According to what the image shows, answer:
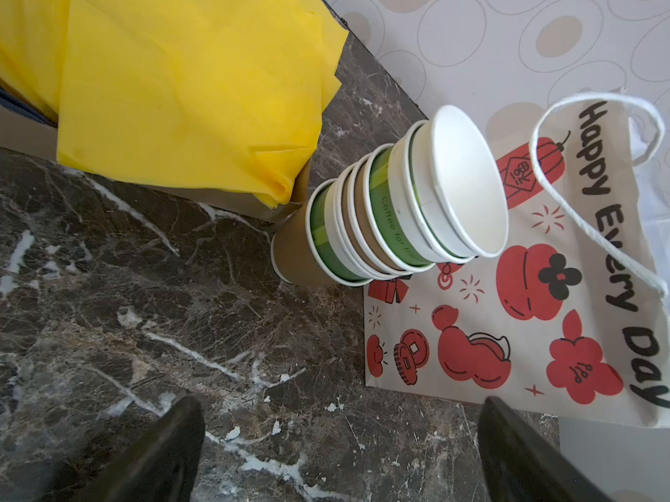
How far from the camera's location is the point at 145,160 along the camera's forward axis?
0.635 ft

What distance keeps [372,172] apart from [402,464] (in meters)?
0.330

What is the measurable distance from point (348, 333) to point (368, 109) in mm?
311

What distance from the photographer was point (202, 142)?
23.7 cm

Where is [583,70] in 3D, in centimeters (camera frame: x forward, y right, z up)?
(47.9, 40.2, 27.4)

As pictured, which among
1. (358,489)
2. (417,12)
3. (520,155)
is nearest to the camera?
(520,155)

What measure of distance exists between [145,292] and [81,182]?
0.288 ft

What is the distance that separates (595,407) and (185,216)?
1.072ft

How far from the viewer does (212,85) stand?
9.87 inches

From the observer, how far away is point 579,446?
2.203 feet

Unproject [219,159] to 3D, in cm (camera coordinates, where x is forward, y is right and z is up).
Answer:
(24.0, -9.1, 6.8)

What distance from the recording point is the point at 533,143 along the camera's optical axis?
0.693ft

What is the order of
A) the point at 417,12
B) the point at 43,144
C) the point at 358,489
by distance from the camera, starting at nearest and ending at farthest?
the point at 43,144 → the point at 358,489 → the point at 417,12

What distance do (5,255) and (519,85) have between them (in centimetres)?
68.3

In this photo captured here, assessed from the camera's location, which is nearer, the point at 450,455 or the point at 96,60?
the point at 96,60

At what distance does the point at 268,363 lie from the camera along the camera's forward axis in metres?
0.285

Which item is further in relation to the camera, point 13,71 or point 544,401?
point 544,401

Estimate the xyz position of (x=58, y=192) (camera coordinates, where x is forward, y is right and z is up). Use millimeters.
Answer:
(215, -194, 39)

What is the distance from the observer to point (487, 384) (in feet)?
0.803

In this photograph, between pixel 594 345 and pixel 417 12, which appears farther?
pixel 417 12

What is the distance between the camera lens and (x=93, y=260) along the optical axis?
22.0 cm

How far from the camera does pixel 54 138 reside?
7.29 inches

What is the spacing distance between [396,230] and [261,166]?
0.458 ft
